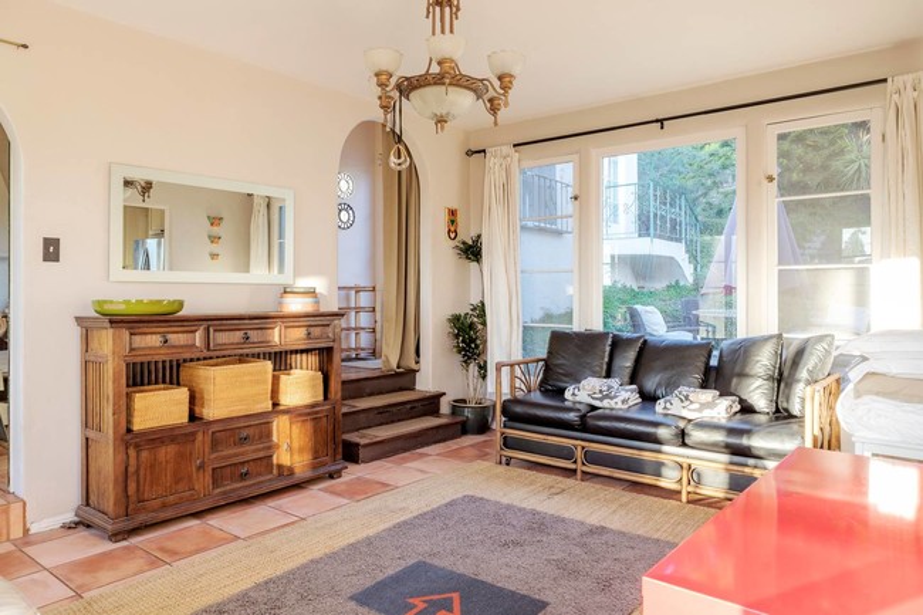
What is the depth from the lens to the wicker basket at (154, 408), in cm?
319.5
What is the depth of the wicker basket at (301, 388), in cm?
386.5
